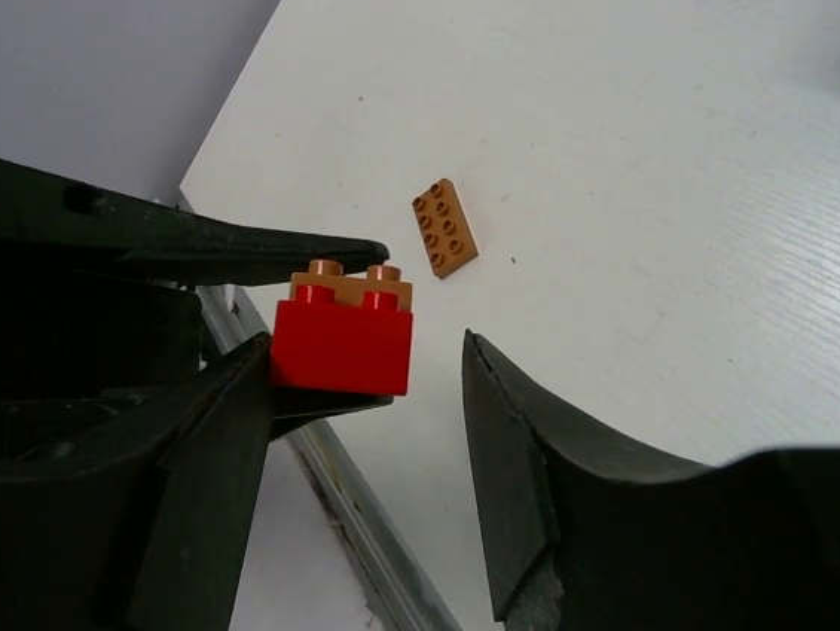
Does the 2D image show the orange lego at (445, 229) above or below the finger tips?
The orange lego at (445, 229) appears above the finger tips in the 2D image.
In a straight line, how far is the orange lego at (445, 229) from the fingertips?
Around 24.4 centimetres, I'd say.
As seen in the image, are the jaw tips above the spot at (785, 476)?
Yes.
